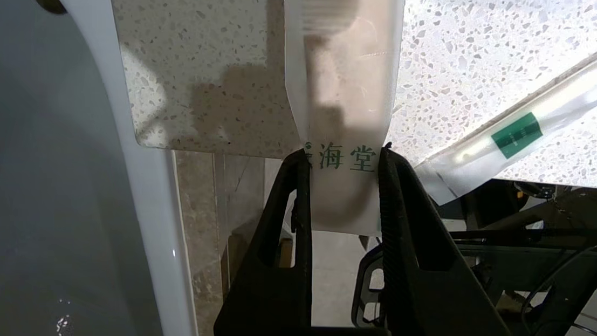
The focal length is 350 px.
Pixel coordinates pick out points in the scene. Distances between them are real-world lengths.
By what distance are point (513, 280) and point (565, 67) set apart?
0.721 feet

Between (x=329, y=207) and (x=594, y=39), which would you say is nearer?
(x=329, y=207)

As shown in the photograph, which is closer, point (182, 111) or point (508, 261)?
point (182, 111)

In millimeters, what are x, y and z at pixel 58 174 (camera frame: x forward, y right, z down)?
(1033, -683, 19)

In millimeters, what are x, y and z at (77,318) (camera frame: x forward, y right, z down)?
(1352, -838, 573)

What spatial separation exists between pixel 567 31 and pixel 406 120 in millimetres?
107

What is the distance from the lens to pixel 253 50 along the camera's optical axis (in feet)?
0.74

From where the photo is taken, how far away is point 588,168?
0.816 ft

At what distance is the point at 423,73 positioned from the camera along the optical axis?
8.87 inches

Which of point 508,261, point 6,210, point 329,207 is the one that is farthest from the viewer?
point 6,210

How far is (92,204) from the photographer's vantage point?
1.08 m

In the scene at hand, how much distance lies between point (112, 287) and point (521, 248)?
4.251 ft

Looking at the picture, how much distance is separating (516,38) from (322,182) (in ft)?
0.56

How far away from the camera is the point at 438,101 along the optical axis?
0.767 feet

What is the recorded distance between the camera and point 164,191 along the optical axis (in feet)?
1.92

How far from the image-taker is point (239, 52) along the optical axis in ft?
0.75

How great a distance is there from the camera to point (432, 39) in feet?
0.70
